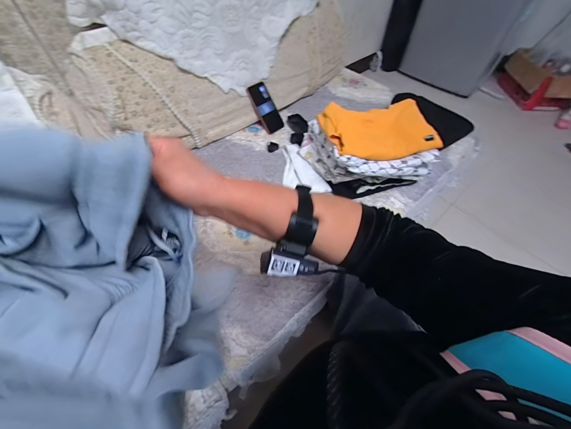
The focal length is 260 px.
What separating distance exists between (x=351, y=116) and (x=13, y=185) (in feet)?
2.184

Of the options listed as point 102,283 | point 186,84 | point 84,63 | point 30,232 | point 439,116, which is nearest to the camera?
point 30,232

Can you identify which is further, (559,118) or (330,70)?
(559,118)

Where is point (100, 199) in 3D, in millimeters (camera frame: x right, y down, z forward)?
(-135, -11, 193)

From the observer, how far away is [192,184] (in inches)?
10.87

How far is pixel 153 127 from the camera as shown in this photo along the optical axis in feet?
2.301

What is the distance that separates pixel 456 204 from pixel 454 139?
0.429 m

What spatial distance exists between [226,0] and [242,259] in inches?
25.89

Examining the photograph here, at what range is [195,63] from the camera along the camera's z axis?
0.692 m

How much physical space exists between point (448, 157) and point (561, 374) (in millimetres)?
780

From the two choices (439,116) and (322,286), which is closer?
(322,286)

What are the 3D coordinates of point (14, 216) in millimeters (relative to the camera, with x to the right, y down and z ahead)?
(-188, 1, 183)

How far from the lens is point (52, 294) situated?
17.8 cm

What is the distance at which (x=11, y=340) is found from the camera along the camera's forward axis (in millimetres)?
154

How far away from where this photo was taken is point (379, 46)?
1.525 m

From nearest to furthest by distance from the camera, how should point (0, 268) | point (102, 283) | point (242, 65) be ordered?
point (0, 268) → point (102, 283) → point (242, 65)

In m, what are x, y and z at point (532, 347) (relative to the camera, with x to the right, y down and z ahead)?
(0.164, 0.088, 0.174)

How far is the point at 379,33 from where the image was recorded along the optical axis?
1470mm

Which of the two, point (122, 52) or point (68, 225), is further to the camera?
point (122, 52)

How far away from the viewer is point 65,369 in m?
0.165

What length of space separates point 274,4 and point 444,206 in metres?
1.083

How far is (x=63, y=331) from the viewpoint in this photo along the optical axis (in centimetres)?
16.9

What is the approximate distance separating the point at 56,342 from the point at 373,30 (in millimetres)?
1813
